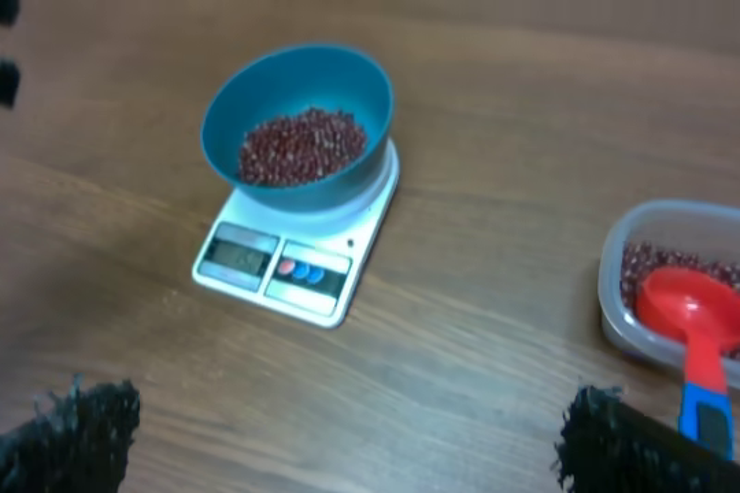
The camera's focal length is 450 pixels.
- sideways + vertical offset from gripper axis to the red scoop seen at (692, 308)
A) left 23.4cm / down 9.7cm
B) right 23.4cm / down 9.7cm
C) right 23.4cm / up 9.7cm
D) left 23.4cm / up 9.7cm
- B)
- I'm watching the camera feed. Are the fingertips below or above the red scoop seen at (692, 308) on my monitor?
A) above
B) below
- B)
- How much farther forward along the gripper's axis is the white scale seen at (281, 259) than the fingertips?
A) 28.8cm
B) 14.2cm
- A)
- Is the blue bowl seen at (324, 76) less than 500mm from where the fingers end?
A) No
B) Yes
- B)
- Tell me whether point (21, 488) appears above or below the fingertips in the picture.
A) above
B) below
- B)
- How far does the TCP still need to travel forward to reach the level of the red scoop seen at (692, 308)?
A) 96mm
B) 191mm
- B)
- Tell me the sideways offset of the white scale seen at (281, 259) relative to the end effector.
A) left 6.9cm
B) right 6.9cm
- A)
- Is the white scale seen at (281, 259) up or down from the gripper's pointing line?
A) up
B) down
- B)
